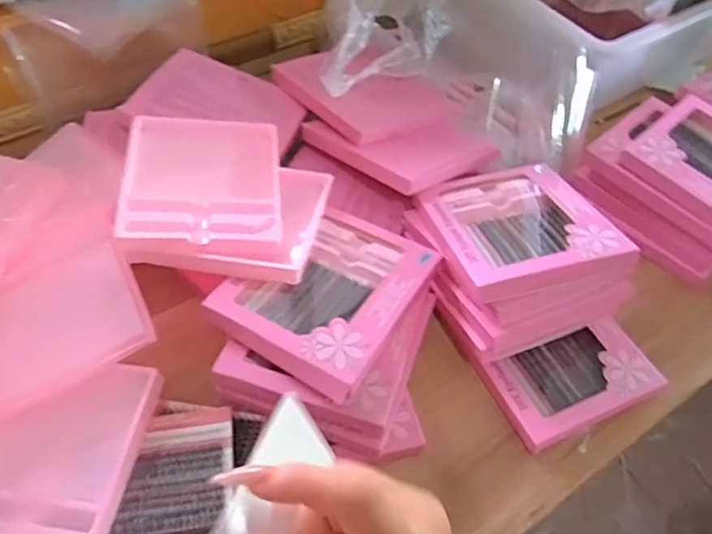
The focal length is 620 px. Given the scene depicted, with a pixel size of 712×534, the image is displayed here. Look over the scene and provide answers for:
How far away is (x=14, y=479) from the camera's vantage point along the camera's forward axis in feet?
1.453

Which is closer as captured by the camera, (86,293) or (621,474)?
(86,293)

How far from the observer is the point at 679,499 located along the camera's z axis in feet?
4.177

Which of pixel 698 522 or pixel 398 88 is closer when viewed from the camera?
pixel 398 88

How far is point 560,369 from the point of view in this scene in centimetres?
55.0

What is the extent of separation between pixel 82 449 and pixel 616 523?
110.5 cm

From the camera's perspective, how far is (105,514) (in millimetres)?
427

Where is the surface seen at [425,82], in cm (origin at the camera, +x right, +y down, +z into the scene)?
(7.8, -20.8, 69.7)

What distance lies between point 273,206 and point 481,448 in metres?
0.277

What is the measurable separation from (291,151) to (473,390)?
0.320m

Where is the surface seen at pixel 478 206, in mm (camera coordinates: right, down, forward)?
(115, -57, 575)

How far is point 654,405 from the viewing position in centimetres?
53.5

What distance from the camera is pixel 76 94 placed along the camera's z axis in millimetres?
646

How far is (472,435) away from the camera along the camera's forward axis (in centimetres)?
53.5

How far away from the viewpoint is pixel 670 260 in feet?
2.079

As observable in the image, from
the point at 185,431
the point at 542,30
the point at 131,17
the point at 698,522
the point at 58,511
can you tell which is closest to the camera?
the point at 58,511

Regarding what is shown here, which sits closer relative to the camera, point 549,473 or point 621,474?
point 549,473

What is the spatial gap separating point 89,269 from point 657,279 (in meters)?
0.550

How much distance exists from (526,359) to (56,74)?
54.1cm

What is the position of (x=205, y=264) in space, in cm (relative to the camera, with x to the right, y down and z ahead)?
(-12.4, -0.2, 50.6)

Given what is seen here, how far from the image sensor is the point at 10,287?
0.514 meters

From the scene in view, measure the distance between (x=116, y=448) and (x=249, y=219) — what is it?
0.686ft

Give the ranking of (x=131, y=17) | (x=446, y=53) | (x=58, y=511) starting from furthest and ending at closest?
(x=446, y=53) → (x=131, y=17) → (x=58, y=511)
